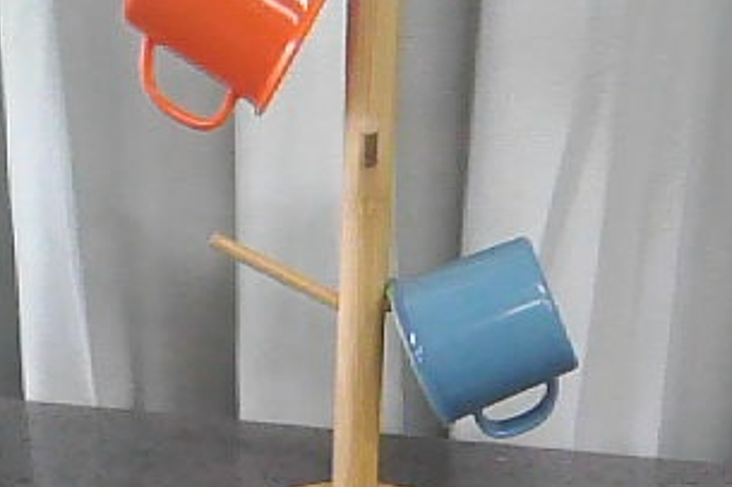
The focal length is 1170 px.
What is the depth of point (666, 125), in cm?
62.9
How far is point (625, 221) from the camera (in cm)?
65.0
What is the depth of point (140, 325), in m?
0.745
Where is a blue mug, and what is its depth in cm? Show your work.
Position in the image: (478, 322)
Opposite edges: (416, 372), (559, 318)
Size in the image = sqrt((559 - 416)^2 + (372 - 318)^2) = 153 px
Physical size ≈ 6.7 cm
Depth = focal length * physical size / size in the image = 1170 * 6.7 / 153 = 51.2 cm
